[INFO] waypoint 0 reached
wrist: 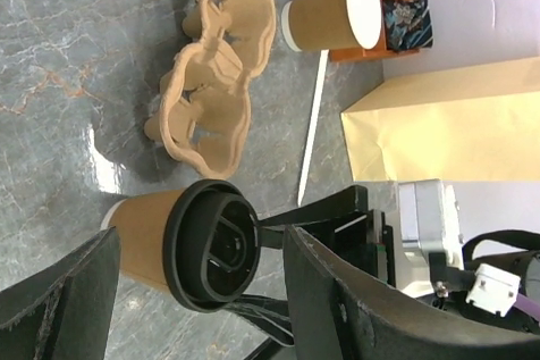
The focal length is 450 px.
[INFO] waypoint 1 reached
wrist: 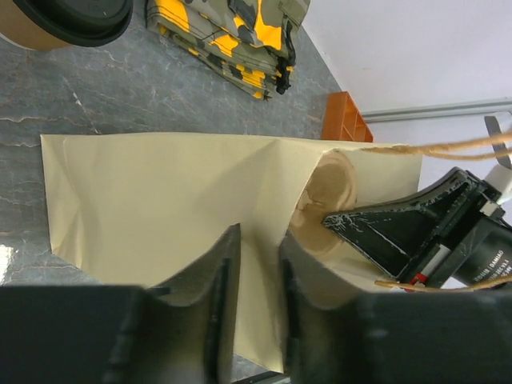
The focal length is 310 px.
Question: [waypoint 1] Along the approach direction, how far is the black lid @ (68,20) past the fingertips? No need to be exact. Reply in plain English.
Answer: Approximately 14 centimetres.

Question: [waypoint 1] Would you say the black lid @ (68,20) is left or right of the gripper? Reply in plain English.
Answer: For the black lid @ (68,20), it's left.

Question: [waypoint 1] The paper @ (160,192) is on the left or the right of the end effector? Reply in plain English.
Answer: Going by the photo, left.

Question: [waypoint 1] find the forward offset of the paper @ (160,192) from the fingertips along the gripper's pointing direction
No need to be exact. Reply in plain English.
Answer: About 4 centimetres along the axis.

